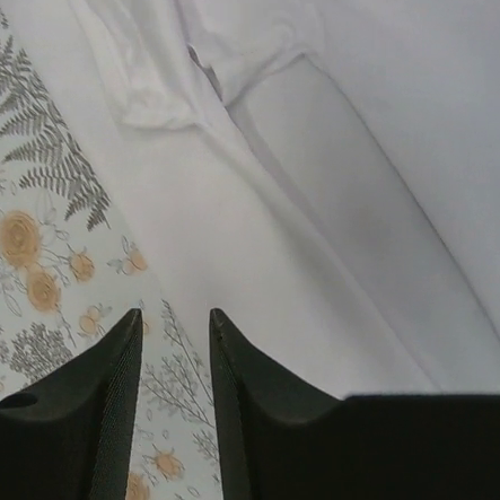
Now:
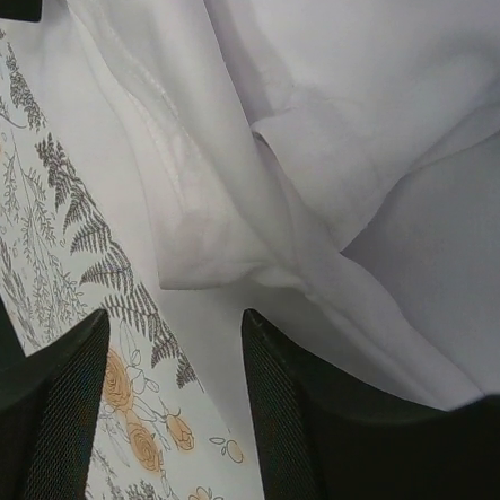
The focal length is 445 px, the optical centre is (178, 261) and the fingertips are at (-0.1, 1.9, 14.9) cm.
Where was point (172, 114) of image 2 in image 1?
[131, 30]
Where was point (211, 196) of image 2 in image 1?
[153, 83]
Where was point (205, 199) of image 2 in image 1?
[146, 82]
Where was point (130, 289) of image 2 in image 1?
[57, 161]
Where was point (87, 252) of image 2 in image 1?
[17, 135]
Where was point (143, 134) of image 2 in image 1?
[105, 44]
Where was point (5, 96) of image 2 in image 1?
out of view
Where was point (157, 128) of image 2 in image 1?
[114, 41]
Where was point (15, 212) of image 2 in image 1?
out of view
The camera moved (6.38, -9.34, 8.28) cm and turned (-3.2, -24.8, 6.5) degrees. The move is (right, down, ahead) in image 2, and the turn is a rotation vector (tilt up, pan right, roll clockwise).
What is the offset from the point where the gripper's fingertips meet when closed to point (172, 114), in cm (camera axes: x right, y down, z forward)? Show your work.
Match in image 1: (131, 30)
Lens distortion: small
Without the rotation = (131, 30) rotated by (3.2, 24.8, -6.5) degrees = (300, -16)
Shift in y = -16 - 114 = -130 px
Pixels from centre = -16 - 261 = -277 px
Depth = (focal length * move down - pixels from centre * move ahead) / shift = (445 * (-9.34) - (-277) * 8.28) / (-130) = (-4156.3 - (-2293.56)) / (-130) = -1862.74 / (-130) = 14.3 cm
Right of the camera = (x - centre x) * depth / focal length = (172 - 178) * 14.3 / 445 = -0.2 cm
Down from the camera = (y - centre y) * depth / focal length = (114 - 261) * 14.3 / 445 = -4.7 cm
From the fingertips = (right, down, depth) - fingertips = (-0.2, -4.7, 14.3) - (-0.1, 1.9, 14.9) = (-0.1, -6.6, -0.6) cm
Would the fingertips close on that exact spot? no
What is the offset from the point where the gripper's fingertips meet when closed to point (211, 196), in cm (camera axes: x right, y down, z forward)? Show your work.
Match in image 1: (153, 83)
Lens distortion: small
Without the rotation = (153, 83) rotated by (3.2, 24.8, -6.5) degrees = (331, 33)
Shift in y = 33 - 196 = -163 px
Pixels from centre = 33 - 261 = -228 px
Depth = (focal length * move down - pixels from centre * move ahead) / shift = (445 * (-9.34) - (-228) * 8.28) / (-163) = (-4156.3 - (-1887.84)) / (-163) = -2268.46 / (-163) = 13.9 cm
Right of the camera = (x - centre x) * depth / focal length = (211 - 178) * 13.9 / 445 = 1.0 cm
Down from the camera = (y - centre y) * depth / focal length = (196 - 261) * 13.9 / 445 = -2.0 cm
From the fingertips = (right, down, depth) - fingertips = (1.0, -2.0, 13.9) - (-0.1, 1.9, 14.9) = (1.1, -3.9, -1.0) cm
Would the fingertips close on that exact spot? no
